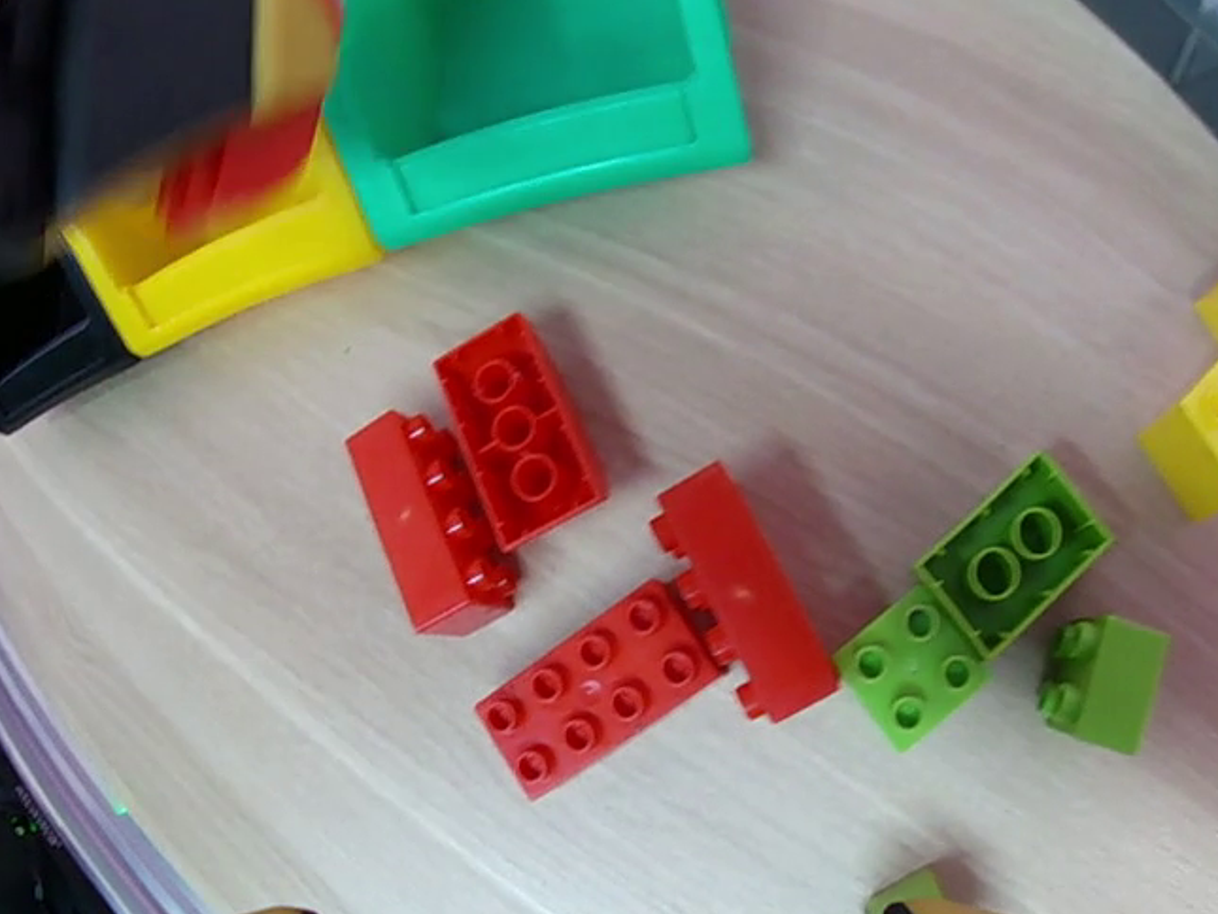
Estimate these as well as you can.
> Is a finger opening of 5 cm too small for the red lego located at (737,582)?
No.
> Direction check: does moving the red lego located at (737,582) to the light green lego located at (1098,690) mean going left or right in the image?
Right.
